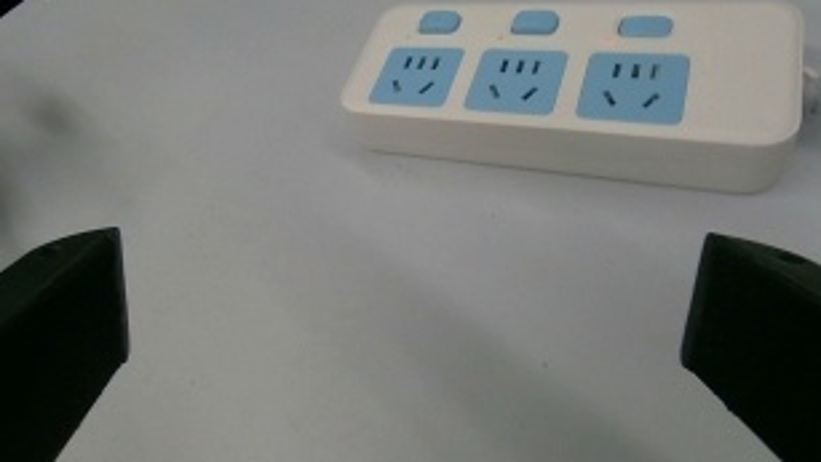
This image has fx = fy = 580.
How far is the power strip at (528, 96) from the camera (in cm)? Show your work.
True size ≈ 16.2 cm
Edge pixels: (343, 96), (800, 96)
Size in pixels = 800 - 343 = 457 px
Depth = focal length · true size / size in pixels = 580 · 16.2 / 457 = 20.6 cm
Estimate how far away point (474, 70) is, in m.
0.236
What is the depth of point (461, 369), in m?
0.200
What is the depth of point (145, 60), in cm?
37.9
